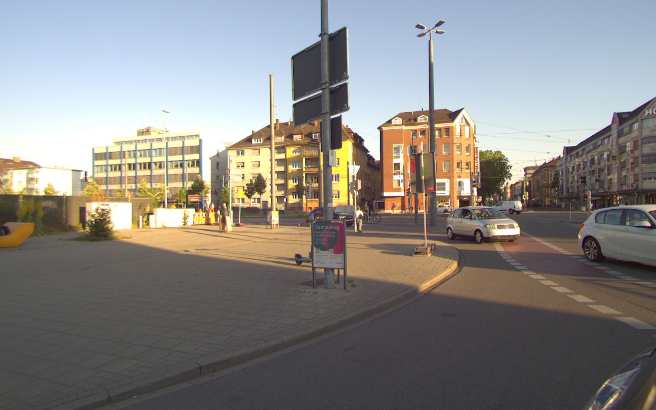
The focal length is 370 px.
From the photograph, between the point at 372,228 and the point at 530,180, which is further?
the point at 530,180

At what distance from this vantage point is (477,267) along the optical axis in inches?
366

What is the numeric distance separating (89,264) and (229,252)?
13.6ft

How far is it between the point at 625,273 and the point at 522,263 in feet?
7.01

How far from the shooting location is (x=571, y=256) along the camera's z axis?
34.2ft

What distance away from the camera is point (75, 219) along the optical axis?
24.1 metres

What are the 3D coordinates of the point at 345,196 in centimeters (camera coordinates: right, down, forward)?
(357, -176, 7592)

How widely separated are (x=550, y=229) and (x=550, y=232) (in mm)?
1553

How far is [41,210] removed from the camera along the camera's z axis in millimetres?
19567

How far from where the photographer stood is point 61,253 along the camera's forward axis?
12.7 metres

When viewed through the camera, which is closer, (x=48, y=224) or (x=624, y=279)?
(x=624, y=279)

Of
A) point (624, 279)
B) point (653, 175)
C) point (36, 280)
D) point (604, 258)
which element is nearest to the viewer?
point (624, 279)

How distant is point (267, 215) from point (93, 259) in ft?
49.4

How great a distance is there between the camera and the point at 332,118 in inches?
278

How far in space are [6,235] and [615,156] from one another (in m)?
93.6

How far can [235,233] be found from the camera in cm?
2125

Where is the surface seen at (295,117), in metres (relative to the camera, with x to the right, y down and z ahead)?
(-0.72, -1.85, 8.05)

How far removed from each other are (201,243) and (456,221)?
38.4 feet

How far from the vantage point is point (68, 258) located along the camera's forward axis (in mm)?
11479

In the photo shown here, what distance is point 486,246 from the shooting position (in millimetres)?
13807

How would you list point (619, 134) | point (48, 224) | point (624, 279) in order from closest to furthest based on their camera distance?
point (624, 279), point (48, 224), point (619, 134)

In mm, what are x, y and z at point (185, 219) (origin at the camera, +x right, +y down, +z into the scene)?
(-11903, 1195, 30534)

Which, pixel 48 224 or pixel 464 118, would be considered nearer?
pixel 48 224
